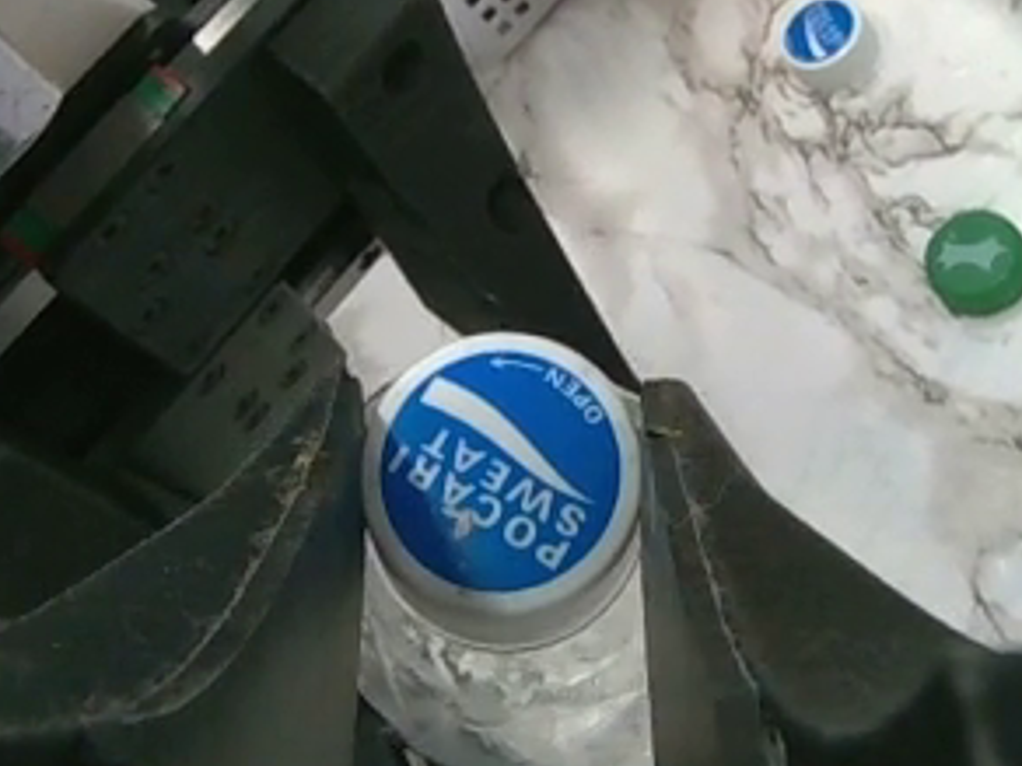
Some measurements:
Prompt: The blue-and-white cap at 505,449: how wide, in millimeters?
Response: around 22 mm

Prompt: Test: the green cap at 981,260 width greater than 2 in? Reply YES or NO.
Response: NO

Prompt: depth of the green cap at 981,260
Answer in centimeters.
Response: around 39.7 cm

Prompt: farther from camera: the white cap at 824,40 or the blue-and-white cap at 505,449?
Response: the white cap

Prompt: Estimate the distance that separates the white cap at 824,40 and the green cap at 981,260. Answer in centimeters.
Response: around 9.9 cm

